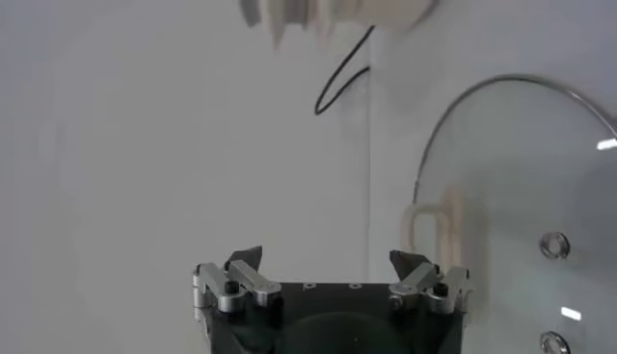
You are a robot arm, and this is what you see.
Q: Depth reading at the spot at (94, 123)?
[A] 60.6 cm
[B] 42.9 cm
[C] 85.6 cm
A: A
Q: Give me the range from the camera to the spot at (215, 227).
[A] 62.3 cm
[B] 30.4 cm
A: A
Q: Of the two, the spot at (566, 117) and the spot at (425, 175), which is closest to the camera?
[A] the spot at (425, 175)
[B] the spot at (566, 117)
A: B
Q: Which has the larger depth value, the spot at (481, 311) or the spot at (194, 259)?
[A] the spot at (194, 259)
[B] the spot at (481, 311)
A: A
